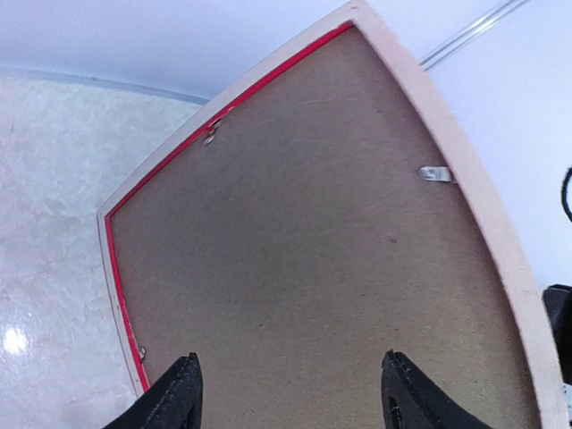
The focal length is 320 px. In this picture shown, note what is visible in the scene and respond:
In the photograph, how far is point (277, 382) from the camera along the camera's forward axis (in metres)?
0.18

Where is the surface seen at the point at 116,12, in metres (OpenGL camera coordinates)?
(-0.229, 0.272, -0.321)

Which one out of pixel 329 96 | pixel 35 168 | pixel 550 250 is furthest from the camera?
pixel 550 250

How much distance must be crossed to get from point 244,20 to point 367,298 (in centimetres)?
45.5

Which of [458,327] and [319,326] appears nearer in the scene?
[458,327]

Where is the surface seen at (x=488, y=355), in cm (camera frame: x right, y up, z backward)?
(10.3, -7.2, -12.8)

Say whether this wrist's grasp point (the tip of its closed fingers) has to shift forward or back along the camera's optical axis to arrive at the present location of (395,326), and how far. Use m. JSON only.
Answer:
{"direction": "forward", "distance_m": 0.058}

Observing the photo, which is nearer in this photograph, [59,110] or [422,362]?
[422,362]

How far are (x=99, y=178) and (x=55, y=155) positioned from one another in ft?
0.21

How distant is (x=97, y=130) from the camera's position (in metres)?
0.36

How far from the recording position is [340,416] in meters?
0.16

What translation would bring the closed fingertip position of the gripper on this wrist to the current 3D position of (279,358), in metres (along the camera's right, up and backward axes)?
(-0.006, -0.040, -0.091)

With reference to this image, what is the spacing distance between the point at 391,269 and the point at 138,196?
0.800 ft

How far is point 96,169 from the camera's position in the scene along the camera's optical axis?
1.121 feet

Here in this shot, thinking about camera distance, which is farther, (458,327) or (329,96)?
(329,96)

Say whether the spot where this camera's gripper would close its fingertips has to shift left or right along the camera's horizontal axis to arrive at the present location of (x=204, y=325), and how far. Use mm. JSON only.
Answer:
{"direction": "left", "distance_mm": 63}

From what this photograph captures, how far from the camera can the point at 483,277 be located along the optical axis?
13.6 cm

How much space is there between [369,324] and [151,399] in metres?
0.12

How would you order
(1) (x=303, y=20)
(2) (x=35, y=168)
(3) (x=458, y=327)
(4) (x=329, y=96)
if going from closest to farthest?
(3) (x=458, y=327) < (4) (x=329, y=96) < (2) (x=35, y=168) < (1) (x=303, y=20)

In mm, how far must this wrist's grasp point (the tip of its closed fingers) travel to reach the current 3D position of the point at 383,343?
80

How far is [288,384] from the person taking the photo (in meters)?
0.18

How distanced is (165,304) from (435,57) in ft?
2.62

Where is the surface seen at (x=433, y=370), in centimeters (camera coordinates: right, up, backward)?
(7.8, -8.3, -14.2)

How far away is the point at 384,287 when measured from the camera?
15.9 cm

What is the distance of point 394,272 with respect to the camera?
15.8cm

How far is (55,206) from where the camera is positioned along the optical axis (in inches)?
11.21

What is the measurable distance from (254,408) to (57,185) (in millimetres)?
312
